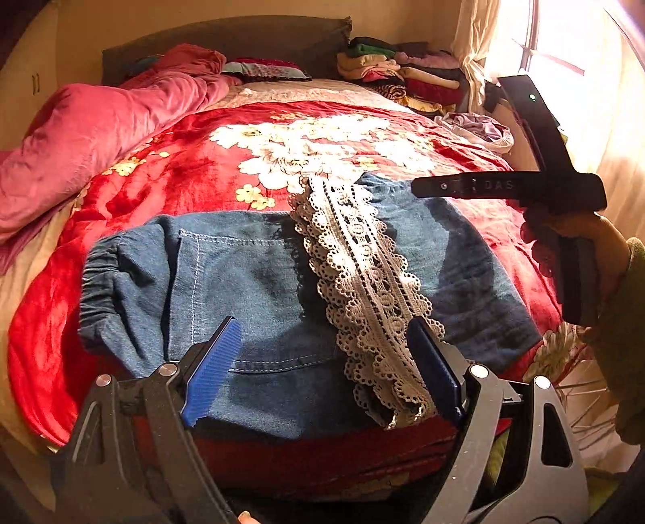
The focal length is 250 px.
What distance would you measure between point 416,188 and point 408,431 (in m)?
0.194

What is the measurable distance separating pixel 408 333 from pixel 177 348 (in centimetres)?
11.4

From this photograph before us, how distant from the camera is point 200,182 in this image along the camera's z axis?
0.259m

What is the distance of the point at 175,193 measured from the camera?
0.249 metres

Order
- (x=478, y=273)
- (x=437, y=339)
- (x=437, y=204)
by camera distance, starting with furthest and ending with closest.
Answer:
(x=437, y=204) > (x=478, y=273) > (x=437, y=339)

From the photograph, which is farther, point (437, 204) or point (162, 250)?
point (437, 204)

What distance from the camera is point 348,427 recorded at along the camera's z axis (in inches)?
4.35

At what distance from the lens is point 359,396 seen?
120 millimetres

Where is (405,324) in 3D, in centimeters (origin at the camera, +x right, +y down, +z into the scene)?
(5.3, 4.3, 14.8)

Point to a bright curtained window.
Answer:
(564,40)

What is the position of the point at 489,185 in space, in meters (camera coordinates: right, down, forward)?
(0.116, -0.049, 0.138)

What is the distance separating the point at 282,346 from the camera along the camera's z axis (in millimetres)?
138

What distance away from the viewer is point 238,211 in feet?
0.665

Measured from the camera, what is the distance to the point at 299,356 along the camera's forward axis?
136 millimetres

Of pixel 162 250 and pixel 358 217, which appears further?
pixel 358 217

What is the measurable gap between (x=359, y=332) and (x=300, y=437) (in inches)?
2.76

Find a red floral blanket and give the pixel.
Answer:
[194,173]

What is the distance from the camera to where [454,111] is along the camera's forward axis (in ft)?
4.900

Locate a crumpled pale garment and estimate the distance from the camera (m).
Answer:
(480, 129), 1.246 m

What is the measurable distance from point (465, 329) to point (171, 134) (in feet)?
2.030

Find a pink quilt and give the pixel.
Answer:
(101, 133)
